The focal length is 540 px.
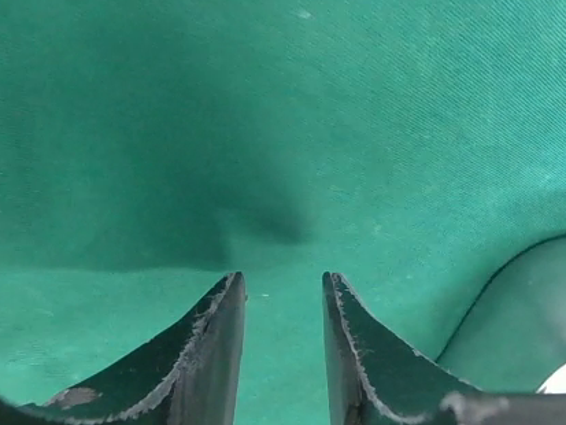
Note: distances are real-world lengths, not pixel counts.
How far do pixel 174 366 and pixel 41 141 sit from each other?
2.37 inches

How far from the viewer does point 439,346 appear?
0.746 ft

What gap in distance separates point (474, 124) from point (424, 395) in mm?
95

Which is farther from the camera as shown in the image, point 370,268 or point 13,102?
point 370,268

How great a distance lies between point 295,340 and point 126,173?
0.097m

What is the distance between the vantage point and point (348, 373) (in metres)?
0.081

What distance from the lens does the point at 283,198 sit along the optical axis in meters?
0.145

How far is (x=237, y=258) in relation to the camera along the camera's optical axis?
157 millimetres

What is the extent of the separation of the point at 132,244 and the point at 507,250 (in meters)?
0.131

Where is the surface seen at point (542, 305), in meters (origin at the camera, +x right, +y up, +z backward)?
(0.091, -0.033, -0.183)

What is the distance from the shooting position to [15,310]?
0.149m

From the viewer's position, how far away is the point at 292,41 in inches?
4.49

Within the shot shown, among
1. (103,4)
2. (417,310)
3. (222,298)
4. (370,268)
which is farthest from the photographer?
(417,310)

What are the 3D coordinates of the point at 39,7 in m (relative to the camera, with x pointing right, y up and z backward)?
(-0.044, 0.037, -0.097)

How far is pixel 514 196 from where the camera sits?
0.563 feet

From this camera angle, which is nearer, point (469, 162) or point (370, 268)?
point (469, 162)

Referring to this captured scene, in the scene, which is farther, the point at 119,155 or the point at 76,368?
the point at 76,368

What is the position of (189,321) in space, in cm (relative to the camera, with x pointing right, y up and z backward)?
(-1.8, -2.2, -10.8)

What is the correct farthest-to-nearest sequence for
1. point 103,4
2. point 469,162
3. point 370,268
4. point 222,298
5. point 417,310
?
point 417,310 → point 370,268 → point 469,162 → point 222,298 → point 103,4

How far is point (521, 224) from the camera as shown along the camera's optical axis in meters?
0.183

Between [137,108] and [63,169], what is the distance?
0.88 inches

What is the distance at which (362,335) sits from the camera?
0.097 meters
